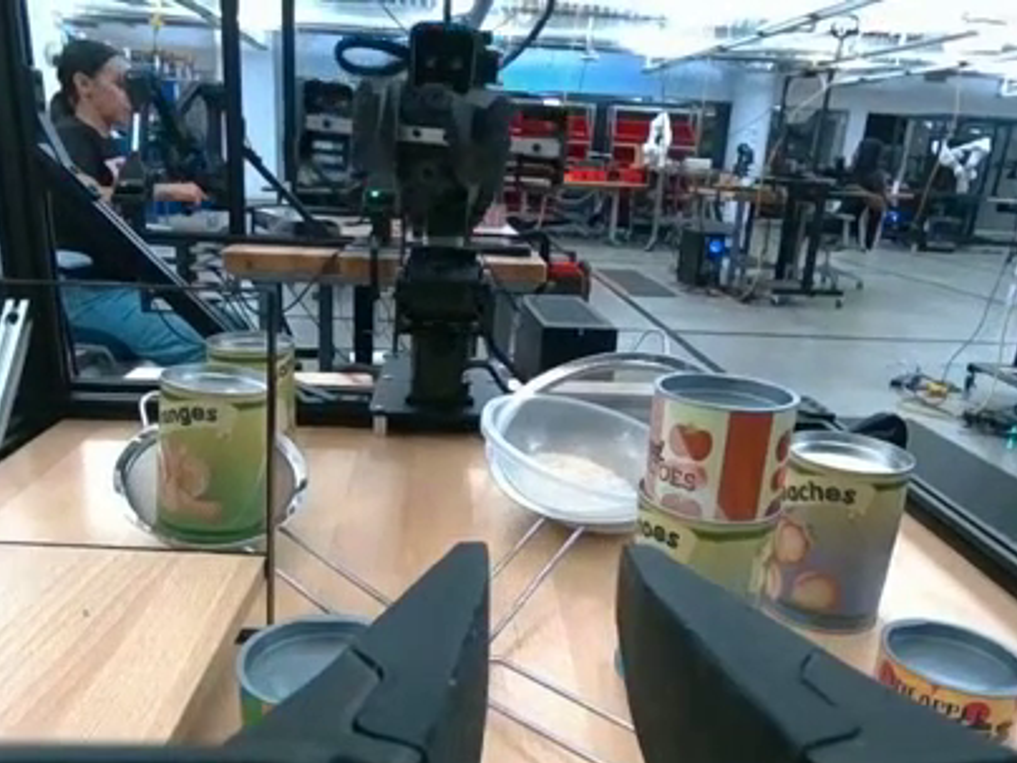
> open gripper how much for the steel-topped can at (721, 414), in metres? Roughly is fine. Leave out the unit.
0.06
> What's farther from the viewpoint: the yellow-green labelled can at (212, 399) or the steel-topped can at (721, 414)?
yellow-green labelled can
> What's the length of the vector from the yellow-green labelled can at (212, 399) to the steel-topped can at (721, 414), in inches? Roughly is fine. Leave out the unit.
11
